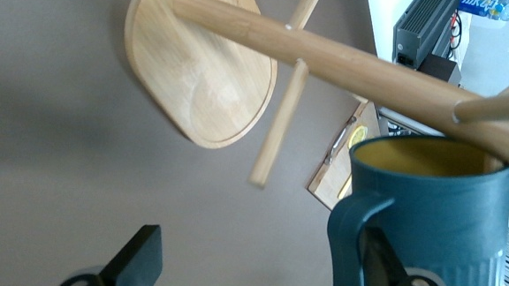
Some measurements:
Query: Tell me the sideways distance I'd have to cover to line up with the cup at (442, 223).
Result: 3.0 inches to the right
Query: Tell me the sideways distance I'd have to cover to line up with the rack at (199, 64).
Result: 2.7 inches to the left
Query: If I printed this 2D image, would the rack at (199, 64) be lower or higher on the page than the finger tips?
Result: higher
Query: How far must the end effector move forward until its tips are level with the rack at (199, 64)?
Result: around 6.2 inches
